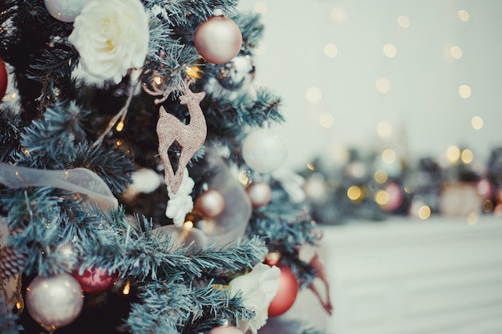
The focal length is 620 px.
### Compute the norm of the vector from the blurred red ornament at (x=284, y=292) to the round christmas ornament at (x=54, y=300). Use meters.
0.365 m

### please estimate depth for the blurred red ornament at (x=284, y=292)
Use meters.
0.931 m

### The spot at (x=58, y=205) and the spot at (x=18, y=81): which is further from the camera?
the spot at (x=18, y=81)

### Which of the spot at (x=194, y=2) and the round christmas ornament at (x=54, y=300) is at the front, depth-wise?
the round christmas ornament at (x=54, y=300)

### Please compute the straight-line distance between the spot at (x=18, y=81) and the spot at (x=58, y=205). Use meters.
0.257 m

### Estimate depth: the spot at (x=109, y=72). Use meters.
0.728 m

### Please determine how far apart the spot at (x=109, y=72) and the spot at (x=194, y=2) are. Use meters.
0.158 m

